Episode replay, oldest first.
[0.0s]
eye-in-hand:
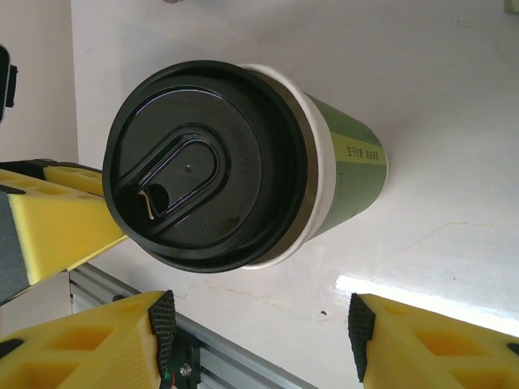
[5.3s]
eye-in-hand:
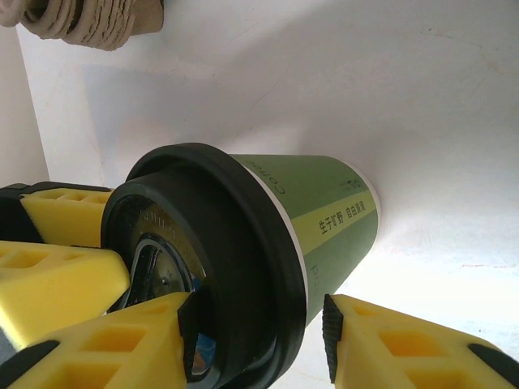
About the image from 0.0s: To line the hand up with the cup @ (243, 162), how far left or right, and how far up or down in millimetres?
6 mm left and 34 mm up
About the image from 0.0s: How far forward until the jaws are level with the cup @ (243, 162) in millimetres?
30 mm
